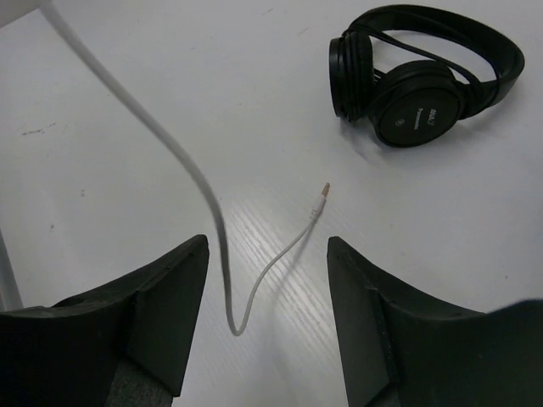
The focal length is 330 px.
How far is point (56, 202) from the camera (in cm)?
32.3
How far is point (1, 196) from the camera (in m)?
0.339
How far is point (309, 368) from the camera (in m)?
0.219
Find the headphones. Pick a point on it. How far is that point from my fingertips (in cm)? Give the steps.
Where the fingertips would meet: at (265, 243), depth ≈ 14.9 cm
Headphones: at (411, 103), depth ≈ 24.2 cm
Ahead = object depth - fingertip depth = 24.2 - 14.9 = 9.3 cm
Right of the fingertips ≈ 10.3 cm
Down from the fingertips ≈ -9.0 cm
Total distance = √(ahead² + right² + down²) = √(9.3² + 10.3² + (-9.0)²) = 16.5 cm
